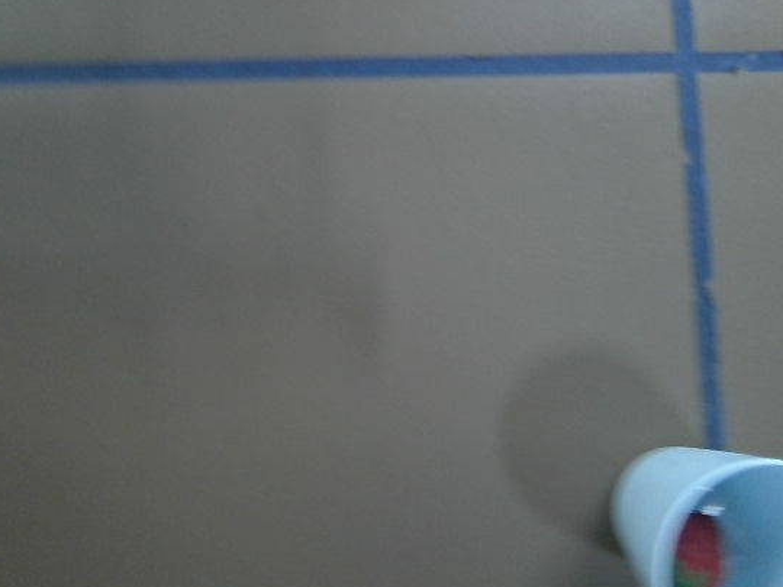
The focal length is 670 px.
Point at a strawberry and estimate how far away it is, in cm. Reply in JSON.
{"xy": [699, 554], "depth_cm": 30.9}
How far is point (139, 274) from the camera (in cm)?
32.5
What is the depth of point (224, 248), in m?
0.324
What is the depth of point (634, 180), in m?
0.322
